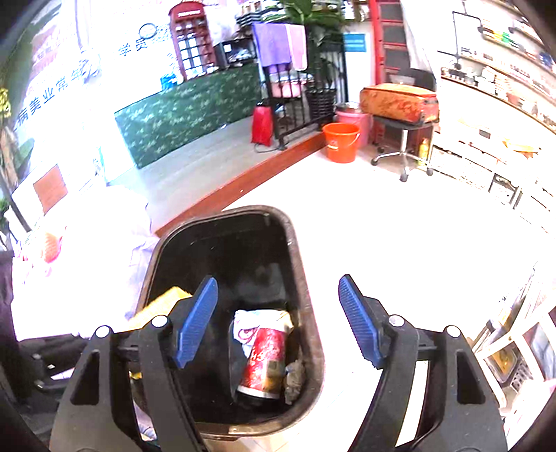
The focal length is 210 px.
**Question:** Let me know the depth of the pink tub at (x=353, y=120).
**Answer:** That's 1.49 m.

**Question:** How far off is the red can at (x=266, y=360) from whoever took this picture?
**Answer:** I'd estimate 0.33 m.

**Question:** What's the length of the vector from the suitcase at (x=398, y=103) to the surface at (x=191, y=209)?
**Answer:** Estimated: 1.37 m.

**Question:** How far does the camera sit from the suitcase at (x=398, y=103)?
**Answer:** Its depth is about 0.96 m.

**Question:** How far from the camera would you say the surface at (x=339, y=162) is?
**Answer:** Maybe 1.51 m.

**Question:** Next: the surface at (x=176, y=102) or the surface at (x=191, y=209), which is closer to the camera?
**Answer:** The surface at (x=191, y=209) is closer to the camera.

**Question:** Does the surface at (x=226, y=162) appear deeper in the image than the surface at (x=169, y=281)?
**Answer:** Yes.

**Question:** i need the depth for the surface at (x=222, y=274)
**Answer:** Somewhere near 0.38 m.

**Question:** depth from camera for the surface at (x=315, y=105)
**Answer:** 1.66 m from the camera.

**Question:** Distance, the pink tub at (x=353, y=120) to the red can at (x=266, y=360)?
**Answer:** It comes to 1.69 m.

